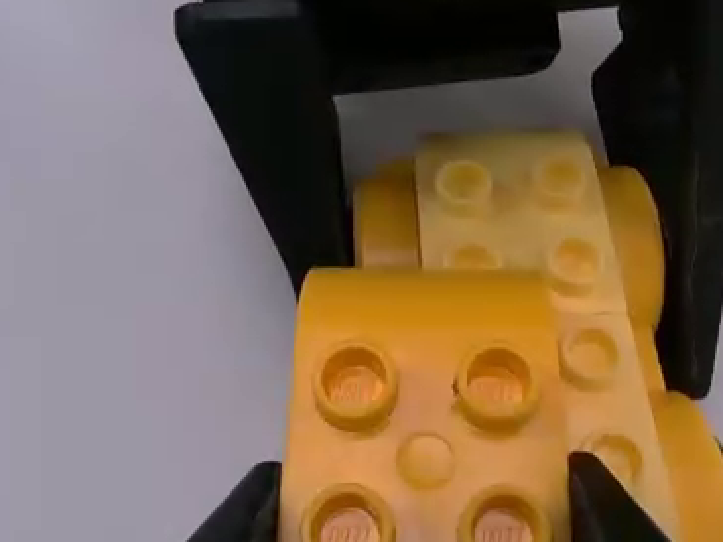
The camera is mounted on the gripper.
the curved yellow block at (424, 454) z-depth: 0.088 meters
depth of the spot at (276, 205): 0.132 meters
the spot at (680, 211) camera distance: 0.130 meters
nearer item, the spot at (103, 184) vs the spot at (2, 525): the spot at (2, 525)
